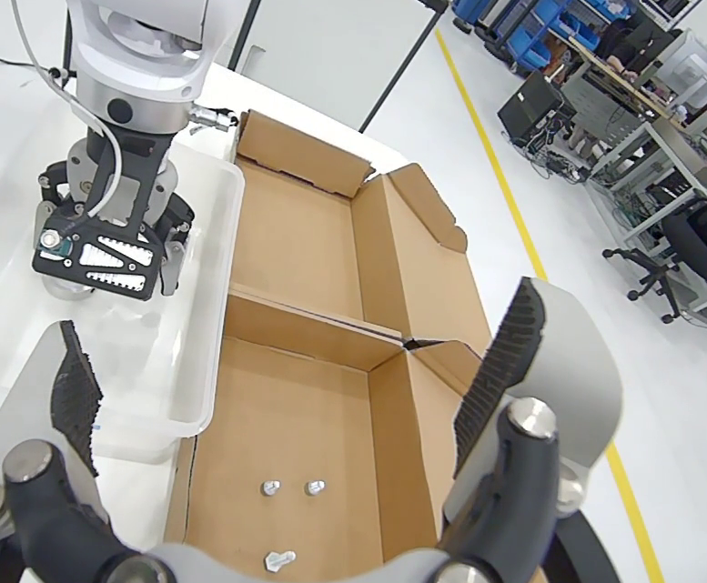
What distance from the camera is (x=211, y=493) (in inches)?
13.89

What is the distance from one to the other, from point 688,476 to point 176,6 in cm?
282.0

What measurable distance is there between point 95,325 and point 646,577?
6.960ft

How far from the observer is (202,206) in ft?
1.603

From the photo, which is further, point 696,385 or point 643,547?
point 696,385

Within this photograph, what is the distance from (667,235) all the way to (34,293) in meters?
3.694

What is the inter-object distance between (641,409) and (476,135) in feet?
7.209

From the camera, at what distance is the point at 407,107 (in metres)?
3.176

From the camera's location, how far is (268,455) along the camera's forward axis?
0.400 meters

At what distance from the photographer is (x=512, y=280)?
2.413m

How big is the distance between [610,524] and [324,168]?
183.7 cm

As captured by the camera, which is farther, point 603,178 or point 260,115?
point 603,178

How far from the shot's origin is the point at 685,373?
2857 mm

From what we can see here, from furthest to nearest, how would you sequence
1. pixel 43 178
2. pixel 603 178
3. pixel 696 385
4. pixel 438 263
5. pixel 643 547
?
pixel 603 178 → pixel 696 385 → pixel 643 547 → pixel 438 263 → pixel 43 178

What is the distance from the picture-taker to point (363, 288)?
23.80 inches

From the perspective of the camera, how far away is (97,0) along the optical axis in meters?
0.225

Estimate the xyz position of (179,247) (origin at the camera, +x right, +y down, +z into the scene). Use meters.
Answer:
(-0.148, -0.036, 0.353)

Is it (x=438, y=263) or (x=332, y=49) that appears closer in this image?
(x=438, y=263)

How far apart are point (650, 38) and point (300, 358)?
4.643 meters

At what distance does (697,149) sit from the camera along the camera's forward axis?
12.373ft

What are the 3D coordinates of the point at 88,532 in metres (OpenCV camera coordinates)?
(-0.042, 0.038, 0.063)

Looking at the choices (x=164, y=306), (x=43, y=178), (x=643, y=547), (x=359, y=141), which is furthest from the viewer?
(x=643, y=547)

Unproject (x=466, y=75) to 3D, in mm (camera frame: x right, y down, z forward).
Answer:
(1055, -2079, 4308)
